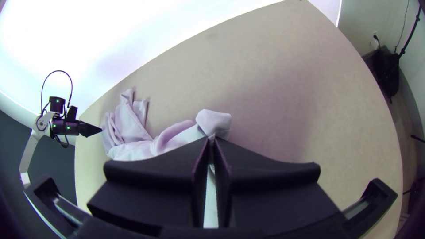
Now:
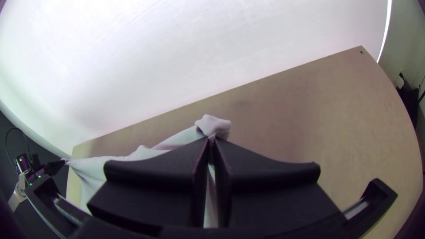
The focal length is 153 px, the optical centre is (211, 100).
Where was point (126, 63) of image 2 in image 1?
[137, 20]
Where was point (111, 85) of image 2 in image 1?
[124, 38]
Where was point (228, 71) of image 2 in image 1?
[204, 20]
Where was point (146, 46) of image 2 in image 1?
[151, 7]
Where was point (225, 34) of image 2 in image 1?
out of view
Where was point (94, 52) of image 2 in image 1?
[114, 15]
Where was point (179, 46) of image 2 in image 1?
[172, 6]
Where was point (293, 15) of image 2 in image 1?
out of view
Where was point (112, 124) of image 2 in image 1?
[120, 75]
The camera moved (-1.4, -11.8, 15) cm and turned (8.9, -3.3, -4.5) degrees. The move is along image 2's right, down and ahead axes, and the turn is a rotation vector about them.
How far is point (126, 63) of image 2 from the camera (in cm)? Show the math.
Same point in image 1: (137, 20)
Lens distortion: too large to triangulate
Depth by eye ≈ 25.3 cm
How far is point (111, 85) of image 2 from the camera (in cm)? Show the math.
Same point in image 1: (124, 38)
Lens distortion: too large to triangulate
Depth by eye ≈ 28.7 cm
